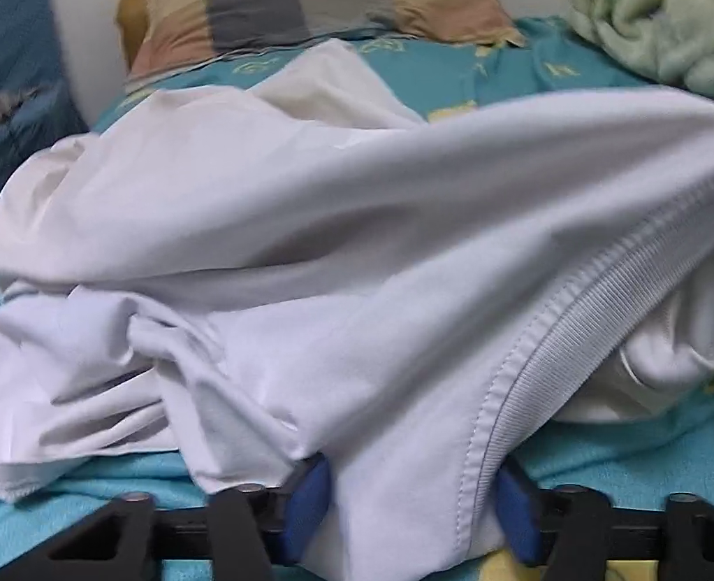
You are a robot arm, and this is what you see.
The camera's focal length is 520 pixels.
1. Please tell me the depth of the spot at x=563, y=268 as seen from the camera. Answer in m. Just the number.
0.118
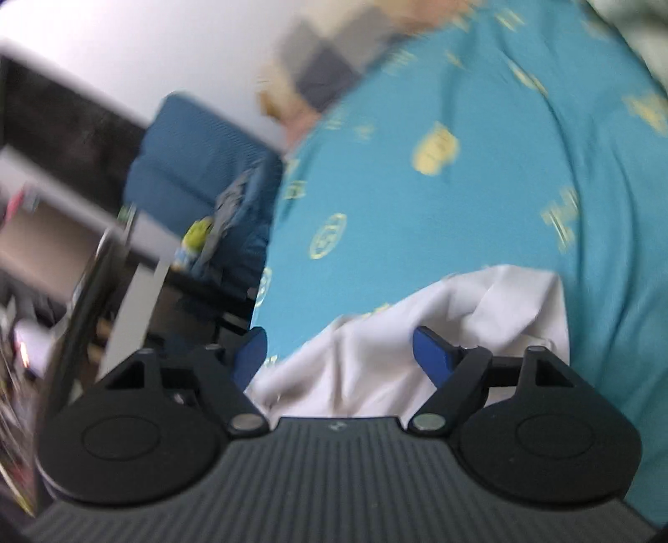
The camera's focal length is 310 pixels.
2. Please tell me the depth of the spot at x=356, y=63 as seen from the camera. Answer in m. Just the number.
0.688
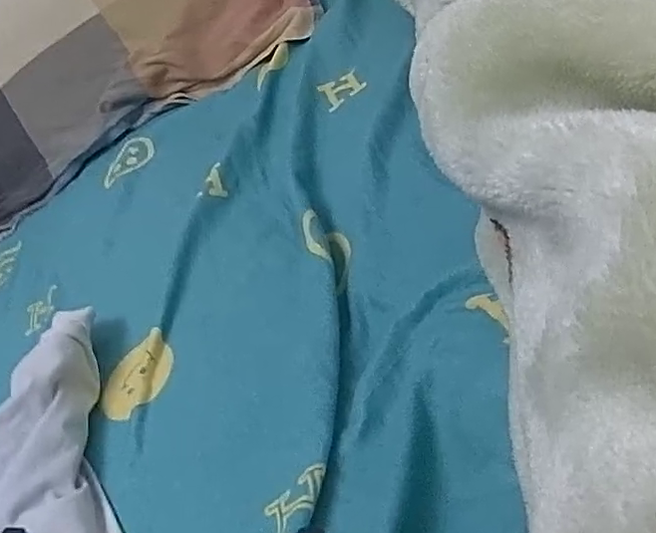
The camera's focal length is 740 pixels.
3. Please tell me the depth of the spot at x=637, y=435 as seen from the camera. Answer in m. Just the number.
0.147
